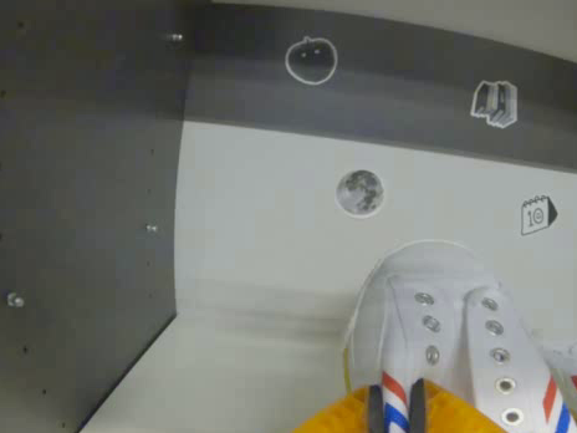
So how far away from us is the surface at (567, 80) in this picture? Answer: Close to 0.282 metres.
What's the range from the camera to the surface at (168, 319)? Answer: Looks like 0.350 metres.
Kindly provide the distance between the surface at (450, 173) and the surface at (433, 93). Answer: About 0.079 metres apart.
